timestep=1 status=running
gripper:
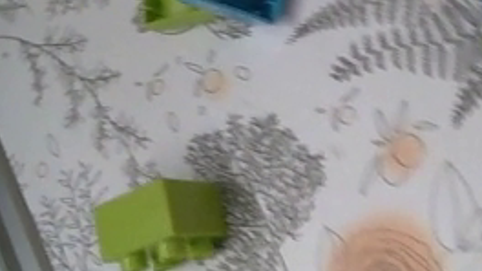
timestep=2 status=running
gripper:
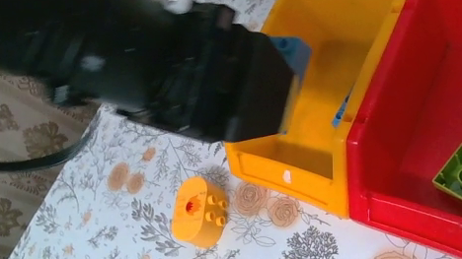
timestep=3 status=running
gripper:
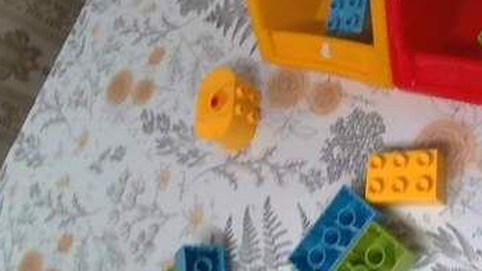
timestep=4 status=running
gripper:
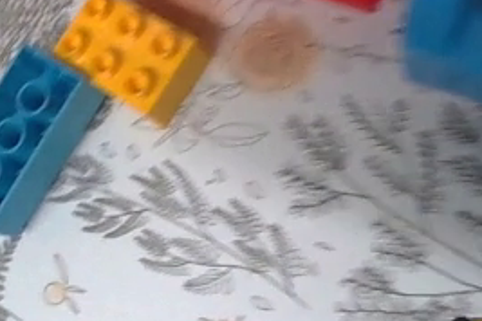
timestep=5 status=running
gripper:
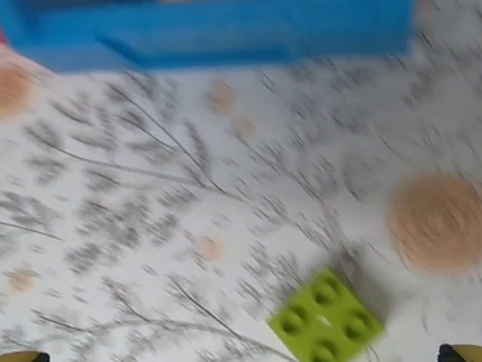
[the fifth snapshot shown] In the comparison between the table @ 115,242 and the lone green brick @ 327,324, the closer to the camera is the lone green brick.
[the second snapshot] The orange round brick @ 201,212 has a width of 0.05 meters.
